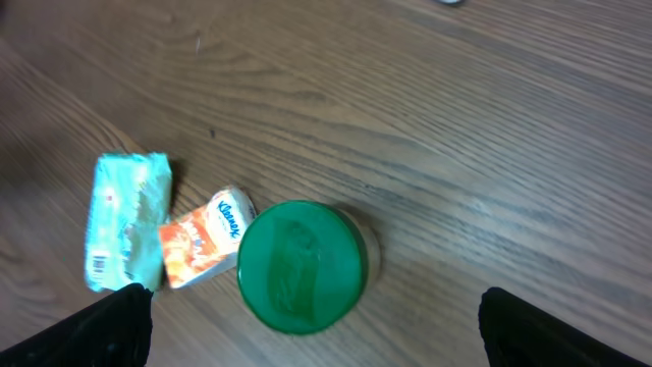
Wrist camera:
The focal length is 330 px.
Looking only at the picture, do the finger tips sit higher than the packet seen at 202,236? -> No.
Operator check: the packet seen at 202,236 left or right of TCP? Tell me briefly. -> Left, no doubt.
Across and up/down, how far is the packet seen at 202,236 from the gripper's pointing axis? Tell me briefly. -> Shift 8.9 cm left and 6.4 cm down.
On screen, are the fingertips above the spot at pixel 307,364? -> Yes.
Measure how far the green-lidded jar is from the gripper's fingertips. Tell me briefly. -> About 6.7 cm from the green-lidded jar.
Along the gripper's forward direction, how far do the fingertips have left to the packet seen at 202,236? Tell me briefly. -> That'd be 12.9 cm.
